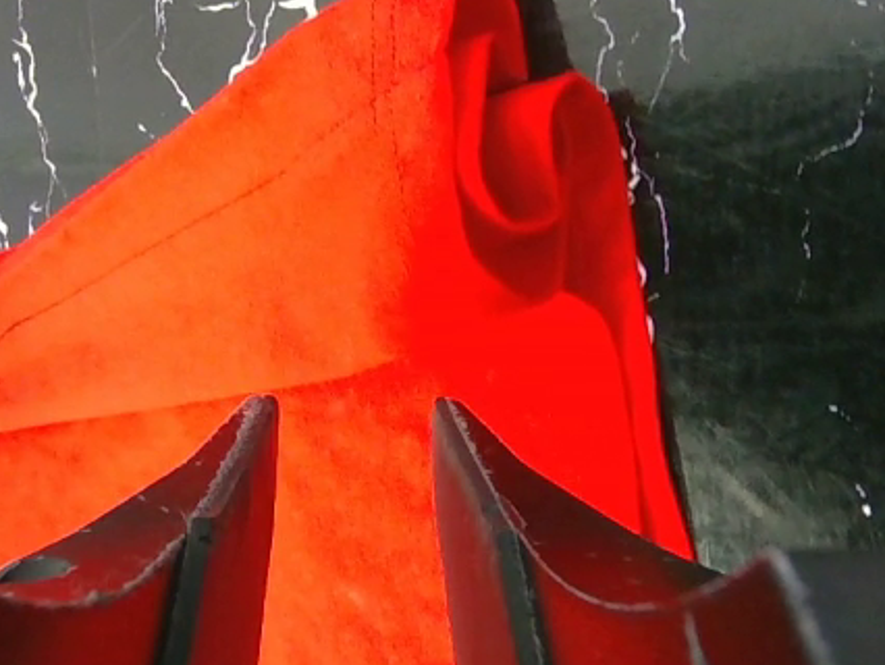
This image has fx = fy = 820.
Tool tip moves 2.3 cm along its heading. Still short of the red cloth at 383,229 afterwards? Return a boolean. True
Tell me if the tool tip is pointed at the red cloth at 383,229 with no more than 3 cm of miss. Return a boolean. True
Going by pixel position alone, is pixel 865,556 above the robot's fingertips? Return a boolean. False
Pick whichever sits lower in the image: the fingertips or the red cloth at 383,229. The fingertips
